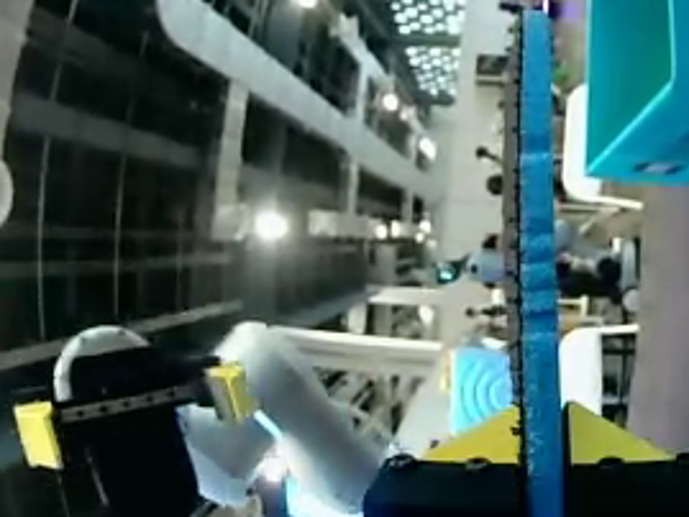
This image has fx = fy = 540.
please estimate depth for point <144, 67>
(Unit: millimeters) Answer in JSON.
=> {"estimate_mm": 5266}
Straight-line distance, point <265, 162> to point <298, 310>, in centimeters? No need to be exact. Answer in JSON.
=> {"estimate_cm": 223}
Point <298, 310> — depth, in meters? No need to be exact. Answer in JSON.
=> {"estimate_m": 8.18}
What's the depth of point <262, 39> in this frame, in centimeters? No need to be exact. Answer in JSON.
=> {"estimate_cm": 680}
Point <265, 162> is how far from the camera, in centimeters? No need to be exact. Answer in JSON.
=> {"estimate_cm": 749}
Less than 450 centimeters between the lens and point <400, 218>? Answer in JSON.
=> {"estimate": false}
